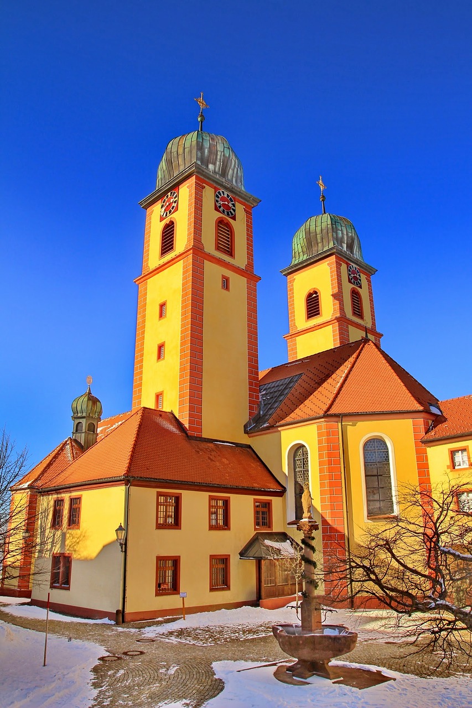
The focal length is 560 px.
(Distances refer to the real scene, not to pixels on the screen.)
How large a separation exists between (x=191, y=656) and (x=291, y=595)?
32.5ft

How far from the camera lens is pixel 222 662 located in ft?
40.2

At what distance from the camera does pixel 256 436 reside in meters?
26.1

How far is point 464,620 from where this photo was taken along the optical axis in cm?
734

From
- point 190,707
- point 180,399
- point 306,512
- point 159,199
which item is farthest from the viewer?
point 159,199

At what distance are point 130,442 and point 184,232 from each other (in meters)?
12.0

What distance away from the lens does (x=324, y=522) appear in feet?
68.8

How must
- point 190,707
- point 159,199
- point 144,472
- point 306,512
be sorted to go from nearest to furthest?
point 190,707, point 306,512, point 144,472, point 159,199

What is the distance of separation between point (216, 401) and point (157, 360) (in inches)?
150

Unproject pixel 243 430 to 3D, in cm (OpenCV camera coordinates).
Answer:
(37, 364, 2675)

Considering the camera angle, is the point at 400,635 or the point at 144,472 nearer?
the point at 400,635

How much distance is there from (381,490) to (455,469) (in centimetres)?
276

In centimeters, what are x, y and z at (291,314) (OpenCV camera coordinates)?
(385, -273, 3856)

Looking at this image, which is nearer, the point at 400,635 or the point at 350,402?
the point at 400,635

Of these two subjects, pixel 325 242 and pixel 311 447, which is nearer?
pixel 311 447

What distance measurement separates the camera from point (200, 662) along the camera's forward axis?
482 inches

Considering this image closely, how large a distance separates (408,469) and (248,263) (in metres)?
14.1

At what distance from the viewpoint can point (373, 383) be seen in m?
23.4

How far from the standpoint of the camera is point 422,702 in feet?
31.0

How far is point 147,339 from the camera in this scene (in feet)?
93.7

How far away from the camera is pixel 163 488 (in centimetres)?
1981

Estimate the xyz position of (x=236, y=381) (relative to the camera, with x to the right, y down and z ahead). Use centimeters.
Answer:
(3, 136, 2731)

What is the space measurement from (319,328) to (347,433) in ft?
49.0
